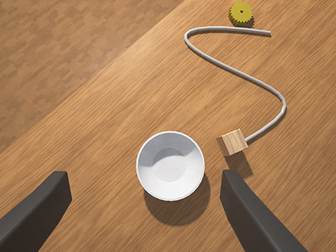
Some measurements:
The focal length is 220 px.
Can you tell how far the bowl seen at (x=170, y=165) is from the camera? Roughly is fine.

15 inches

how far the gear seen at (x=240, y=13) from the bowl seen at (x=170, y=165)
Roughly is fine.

13 inches

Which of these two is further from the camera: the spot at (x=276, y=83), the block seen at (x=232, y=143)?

the spot at (x=276, y=83)

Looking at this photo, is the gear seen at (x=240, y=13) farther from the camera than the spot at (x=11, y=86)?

no

